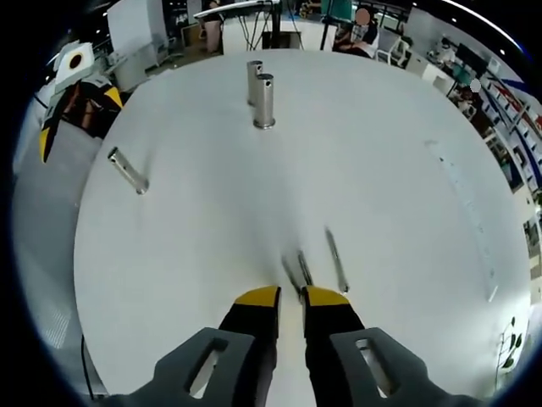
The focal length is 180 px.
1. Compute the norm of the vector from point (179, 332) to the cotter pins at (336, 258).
5.7 inches
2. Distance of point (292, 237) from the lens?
5.6 inches
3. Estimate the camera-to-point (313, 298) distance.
3.5 inches
